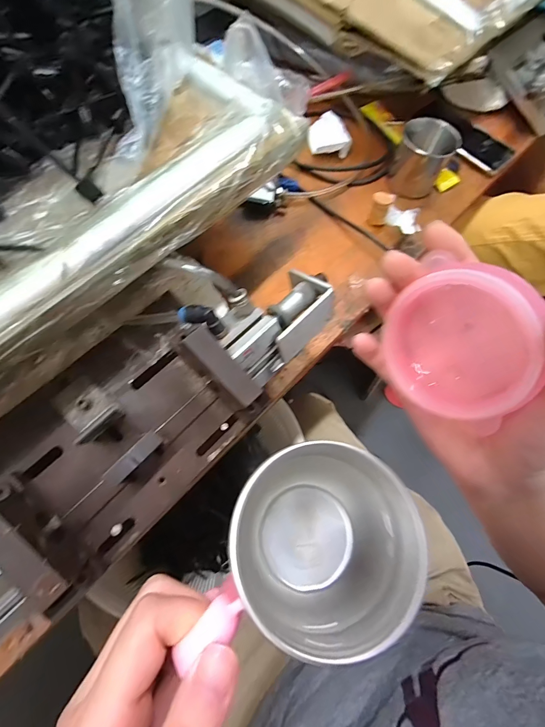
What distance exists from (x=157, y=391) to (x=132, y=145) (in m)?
0.20

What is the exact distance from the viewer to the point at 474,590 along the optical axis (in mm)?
419

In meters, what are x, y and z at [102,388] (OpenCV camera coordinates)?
(-0.148, 0.022, 0.294)

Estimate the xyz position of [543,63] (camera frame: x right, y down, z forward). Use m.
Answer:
(0.411, -0.454, 0.511)

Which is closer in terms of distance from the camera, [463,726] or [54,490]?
[463,726]

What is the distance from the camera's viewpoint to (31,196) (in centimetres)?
26.7

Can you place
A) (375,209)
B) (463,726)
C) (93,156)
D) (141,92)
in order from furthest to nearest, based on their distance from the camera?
(375,209)
(93,156)
(141,92)
(463,726)

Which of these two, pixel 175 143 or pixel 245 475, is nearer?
pixel 175 143

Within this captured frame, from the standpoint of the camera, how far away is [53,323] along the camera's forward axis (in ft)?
0.75

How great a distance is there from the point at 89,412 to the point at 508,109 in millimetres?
779

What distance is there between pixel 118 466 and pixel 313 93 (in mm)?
622

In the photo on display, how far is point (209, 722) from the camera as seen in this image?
0.11 meters

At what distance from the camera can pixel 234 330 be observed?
28.0cm

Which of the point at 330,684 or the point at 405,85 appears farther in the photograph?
the point at 405,85

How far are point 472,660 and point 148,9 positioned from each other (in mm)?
488

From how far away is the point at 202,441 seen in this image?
0.32 meters

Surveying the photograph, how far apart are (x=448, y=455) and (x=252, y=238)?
0.34 metres

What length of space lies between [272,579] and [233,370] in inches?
5.63

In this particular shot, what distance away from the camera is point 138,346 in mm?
310

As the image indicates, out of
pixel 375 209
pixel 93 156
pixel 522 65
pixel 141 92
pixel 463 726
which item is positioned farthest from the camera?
pixel 522 65

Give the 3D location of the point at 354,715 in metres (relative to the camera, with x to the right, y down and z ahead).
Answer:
(0.063, 0.271, 0.260)

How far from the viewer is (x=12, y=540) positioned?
203 mm

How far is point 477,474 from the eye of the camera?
0.20 meters
